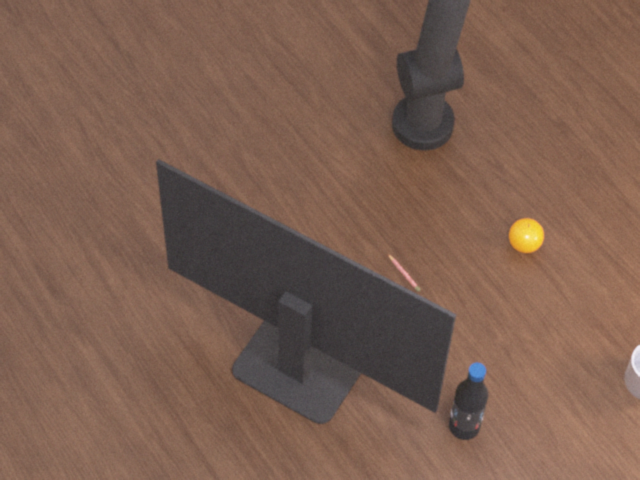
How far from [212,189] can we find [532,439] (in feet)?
2.632

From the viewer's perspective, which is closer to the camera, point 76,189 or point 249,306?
point 249,306

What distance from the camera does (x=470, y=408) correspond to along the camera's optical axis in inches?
113.03

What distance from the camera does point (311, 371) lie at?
304.5cm

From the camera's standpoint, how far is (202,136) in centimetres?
334.1

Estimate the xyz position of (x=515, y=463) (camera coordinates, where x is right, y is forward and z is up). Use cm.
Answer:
(36.6, 296.4, -41.8)

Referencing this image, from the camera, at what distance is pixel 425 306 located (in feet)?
8.516

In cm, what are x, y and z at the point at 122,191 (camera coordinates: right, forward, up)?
(-40.7, 326.4, 10.0)

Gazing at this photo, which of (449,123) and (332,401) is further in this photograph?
(449,123)

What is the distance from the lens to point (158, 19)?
11.496ft

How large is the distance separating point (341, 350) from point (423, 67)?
2.017 feet

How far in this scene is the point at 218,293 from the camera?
299.0cm

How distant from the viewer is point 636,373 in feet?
9.796

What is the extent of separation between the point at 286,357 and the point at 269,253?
301mm

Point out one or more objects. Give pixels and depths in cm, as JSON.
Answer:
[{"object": "monitor", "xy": [306, 302], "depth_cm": 281.5}]

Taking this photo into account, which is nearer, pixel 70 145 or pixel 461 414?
pixel 461 414

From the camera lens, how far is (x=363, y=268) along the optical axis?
8.589 feet

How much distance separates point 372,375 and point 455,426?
195 mm
